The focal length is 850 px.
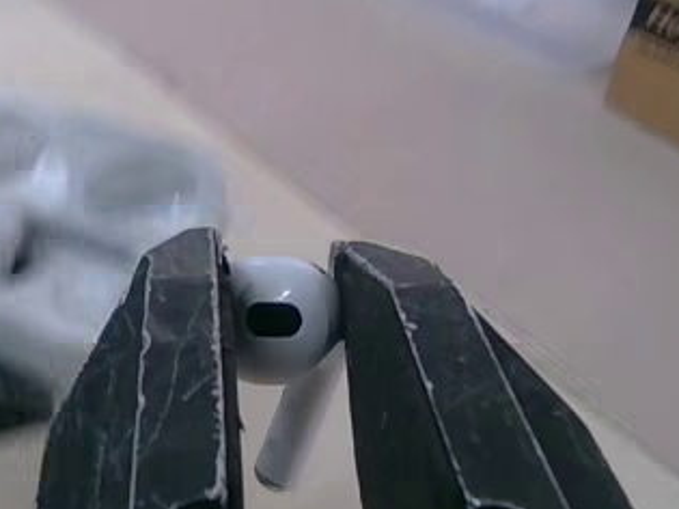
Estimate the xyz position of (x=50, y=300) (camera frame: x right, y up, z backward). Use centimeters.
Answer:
(-4.4, -0.7, -12.7)

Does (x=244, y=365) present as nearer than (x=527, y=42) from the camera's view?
Yes

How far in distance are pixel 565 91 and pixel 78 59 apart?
26.8 cm

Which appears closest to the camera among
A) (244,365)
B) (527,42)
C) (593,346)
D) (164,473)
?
(164,473)

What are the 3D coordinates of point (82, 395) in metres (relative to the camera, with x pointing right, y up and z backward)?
(-0.021, -0.011, -0.067)

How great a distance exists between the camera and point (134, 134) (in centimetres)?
13.3

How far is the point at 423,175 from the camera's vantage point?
15.82 inches

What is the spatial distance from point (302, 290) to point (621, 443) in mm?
235

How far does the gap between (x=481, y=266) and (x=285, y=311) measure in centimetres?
27.3

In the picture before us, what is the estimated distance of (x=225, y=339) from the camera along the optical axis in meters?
0.075

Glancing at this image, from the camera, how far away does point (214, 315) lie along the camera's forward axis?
2.88 inches

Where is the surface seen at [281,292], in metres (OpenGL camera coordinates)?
(-0.007, -0.004, -0.093)

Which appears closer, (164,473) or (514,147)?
(164,473)

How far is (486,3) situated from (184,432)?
0.463 m

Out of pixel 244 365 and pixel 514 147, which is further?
pixel 514 147

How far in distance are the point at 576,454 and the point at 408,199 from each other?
0.323m

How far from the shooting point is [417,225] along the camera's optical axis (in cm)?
37.3

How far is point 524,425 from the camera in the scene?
2.69 inches

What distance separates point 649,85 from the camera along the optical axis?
431 millimetres

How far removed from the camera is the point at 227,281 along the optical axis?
8.9cm

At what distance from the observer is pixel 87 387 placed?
0.067 metres

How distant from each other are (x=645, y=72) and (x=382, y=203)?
0.510ft

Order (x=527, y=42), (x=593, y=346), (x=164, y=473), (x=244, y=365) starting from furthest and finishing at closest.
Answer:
(x=527, y=42) > (x=593, y=346) > (x=244, y=365) > (x=164, y=473)
